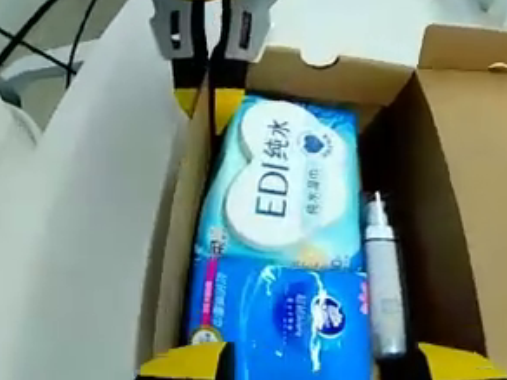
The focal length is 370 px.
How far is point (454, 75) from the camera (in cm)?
26.5
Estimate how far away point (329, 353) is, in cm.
17.3
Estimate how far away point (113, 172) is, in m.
0.273
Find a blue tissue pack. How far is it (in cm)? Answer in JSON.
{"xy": [282, 205], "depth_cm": 21.5}
